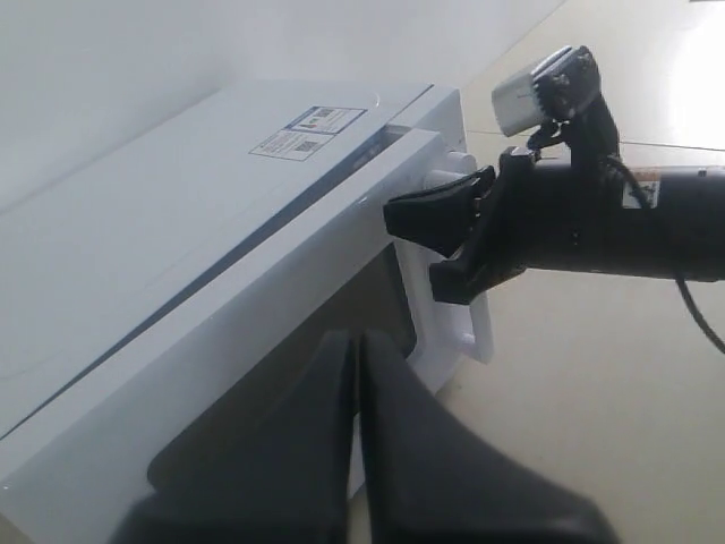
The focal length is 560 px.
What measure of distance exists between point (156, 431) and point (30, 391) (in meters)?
0.069

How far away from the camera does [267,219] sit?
1.291 feet

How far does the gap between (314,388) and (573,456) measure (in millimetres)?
449

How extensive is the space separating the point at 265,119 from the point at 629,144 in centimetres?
56.9

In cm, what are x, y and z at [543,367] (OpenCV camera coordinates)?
(17.9, 11.8, 54.9)

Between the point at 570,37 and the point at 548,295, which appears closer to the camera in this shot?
the point at 548,295

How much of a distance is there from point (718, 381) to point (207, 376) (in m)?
0.434

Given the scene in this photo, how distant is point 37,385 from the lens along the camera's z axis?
0.999ft

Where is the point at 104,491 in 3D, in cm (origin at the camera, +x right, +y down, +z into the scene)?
(-13.4, 12.8, 29.5)

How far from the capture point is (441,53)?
3.348ft

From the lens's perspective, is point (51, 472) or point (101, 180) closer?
point (51, 472)

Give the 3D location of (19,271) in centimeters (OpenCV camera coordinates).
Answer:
(-25.3, 1.8, 41.9)

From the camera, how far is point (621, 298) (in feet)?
1.955

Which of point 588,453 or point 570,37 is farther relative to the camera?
point 570,37

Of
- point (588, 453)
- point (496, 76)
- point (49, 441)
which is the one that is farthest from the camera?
point (496, 76)

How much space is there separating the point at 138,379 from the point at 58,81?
365mm

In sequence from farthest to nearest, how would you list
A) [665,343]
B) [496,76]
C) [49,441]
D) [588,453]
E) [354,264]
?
[496,76] → [665,343] → [588,453] → [354,264] → [49,441]

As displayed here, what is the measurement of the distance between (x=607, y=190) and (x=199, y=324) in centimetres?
24.2

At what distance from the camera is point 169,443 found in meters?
0.321

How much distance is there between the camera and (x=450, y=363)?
55.8 cm

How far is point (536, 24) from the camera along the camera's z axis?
1.323m

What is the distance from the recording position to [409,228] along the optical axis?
378 millimetres

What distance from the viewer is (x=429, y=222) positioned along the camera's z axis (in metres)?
0.366
